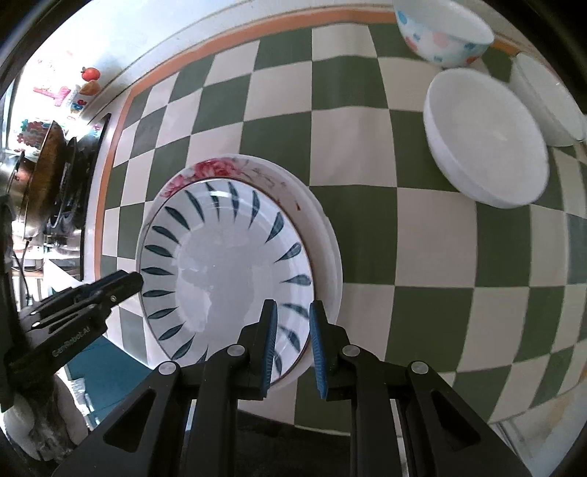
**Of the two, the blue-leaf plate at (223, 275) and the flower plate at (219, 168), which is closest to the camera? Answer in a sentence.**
Of the flower plate at (219, 168) and the blue-leaf plate at (223, 275), the one nearer the lens is the flower plate.

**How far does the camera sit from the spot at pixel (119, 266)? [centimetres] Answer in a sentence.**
The range from the camera to the spot at pixel (119, 266) is 27.4 centimeters.

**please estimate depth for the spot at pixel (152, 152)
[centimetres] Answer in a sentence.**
The camera is separated from the spot at pixel (152, 152) by 25.8 centimeters.

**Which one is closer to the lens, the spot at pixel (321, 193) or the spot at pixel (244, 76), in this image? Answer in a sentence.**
Between the spot at pixel (321, 193) and the spot at pixel (244, 76), the one closer to the camera is the spot at pixel (321, 193).

